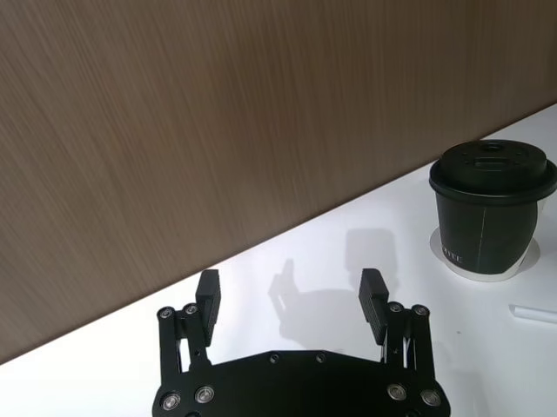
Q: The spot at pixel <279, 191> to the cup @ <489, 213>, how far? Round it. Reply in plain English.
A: The straight-line distance between the spot at pixel <279, 191> and the cup @ <489, 213> is 23 cm.
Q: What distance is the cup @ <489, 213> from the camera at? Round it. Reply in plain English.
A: Relative to the camera, the cup @ <489, 213> sits at a depth of 26 cm.
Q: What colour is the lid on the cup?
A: The lid on the cup is black.
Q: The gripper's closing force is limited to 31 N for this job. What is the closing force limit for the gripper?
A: 31 N
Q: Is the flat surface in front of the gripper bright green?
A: No, the surface in front of the gripper is white.
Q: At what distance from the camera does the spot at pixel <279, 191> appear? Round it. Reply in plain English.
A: From the lens, the spot at pixel <279, 191> is about 42 cm away.
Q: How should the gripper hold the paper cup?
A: Gently around the sides, kept upright.
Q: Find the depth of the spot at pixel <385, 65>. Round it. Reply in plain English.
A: The distance from the camera to the spot at pixel <385, 65> is 42 cm.
